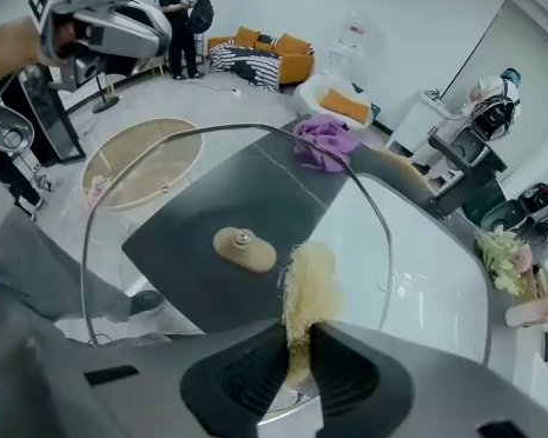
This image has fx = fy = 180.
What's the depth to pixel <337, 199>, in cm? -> 27.2 centimetres
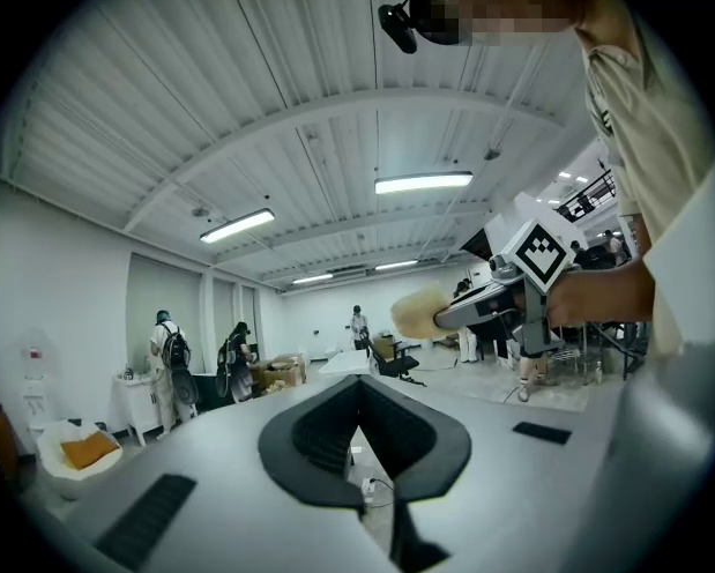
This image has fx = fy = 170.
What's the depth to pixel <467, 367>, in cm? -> 269.1 centimetres
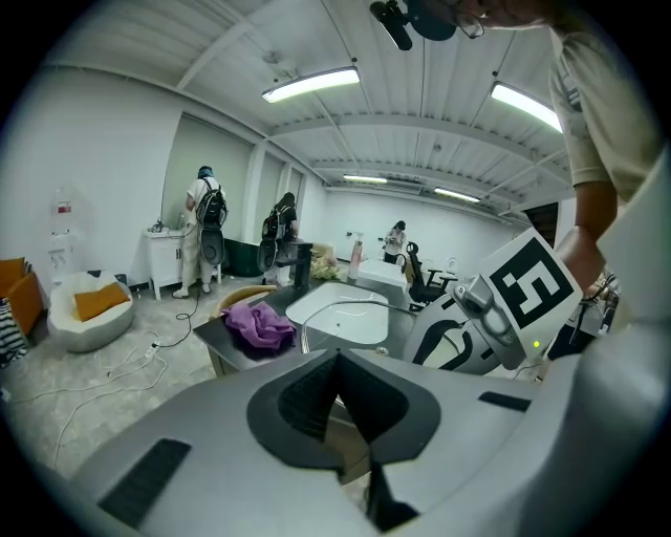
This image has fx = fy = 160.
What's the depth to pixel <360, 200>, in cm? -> 476.5 centimetres
